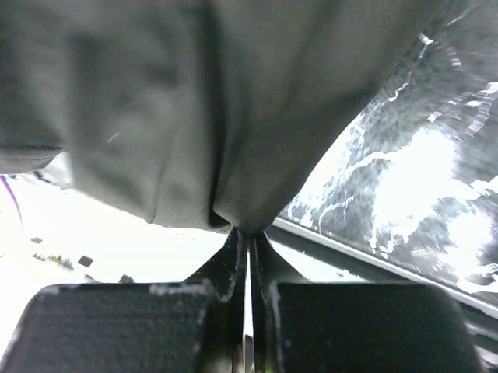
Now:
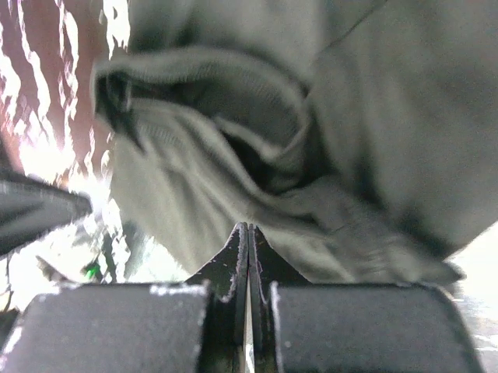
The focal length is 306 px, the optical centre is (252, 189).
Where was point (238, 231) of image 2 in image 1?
moved
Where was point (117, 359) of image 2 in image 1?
on the gripper
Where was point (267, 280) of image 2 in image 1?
on the gripper
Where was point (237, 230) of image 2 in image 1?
moved
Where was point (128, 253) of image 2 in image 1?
out of view
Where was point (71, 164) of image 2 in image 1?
out of view
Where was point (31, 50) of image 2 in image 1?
out of view
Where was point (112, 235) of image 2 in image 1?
out of view
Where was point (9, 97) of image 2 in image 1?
out of view
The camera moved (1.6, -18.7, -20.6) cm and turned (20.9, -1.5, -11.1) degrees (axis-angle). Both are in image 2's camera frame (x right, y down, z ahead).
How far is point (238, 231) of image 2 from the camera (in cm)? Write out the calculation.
Match in image 1: it moved, so can't triangulate
Estimated depth ≈ 12.8 cm
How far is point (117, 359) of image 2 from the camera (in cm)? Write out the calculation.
Match in image 1: it moves with the camera, so can't triangulate
Estimated depth ≈ 2.9 cm
